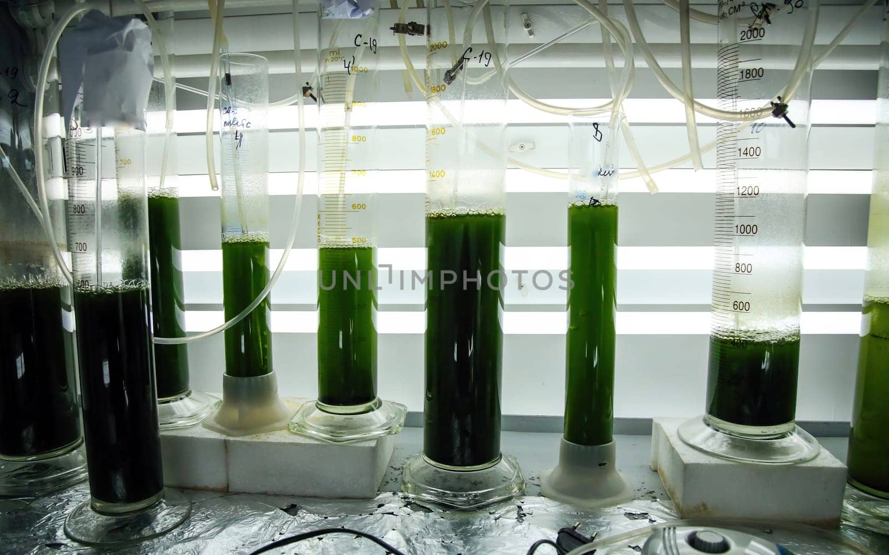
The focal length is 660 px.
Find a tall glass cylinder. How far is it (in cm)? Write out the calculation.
Pixel: (115, 335)
Opposite edges: (104, 129), (125, 541)
Size in pixels = √((125 − 104)² + (541 − 129)²) = 413 px
True size ≈ 37.3 cm
Depth = focal length × true size / size in pixels = 660 × 37.3 / 413 = 59.6 cm
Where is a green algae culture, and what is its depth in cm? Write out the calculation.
Pixel: (464, 339)
Opposite edges: (460, 465), (466, 214)
Size in pixels = √((466 − 460)² + (465 − 214)²) = 251 px
True size ≈ 24.3 cm
Depth = focal length × true size / size in pixels = 660 × 24.3 / 251 = 63.9 cm
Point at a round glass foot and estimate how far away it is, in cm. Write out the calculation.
Pixel: (750, 446)
Opposite edges: (679, 436), (818, 452)
Size in pixels = √((818 − 679)² + (452 − 436)²) = 140 px
True size ≈ 13.1 cm
Depth = focal length × true size / size in pixels = 660 × 13.1 / 140 = 61.8 cm
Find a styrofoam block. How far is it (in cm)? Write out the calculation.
Pixel: (275, 463)
Opposite edges: (163, 455), (385, 468)
Size in pixels = √((385 − 163)² + (468 − 455)²) = 222 px
True size ≈ 22.5 cm
Depth = focal length × true size / size in pixels = 660 × 22.5 / 222 = 66.9 cm
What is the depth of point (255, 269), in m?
0.707
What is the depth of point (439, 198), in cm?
62.6
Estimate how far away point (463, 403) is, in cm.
63.8
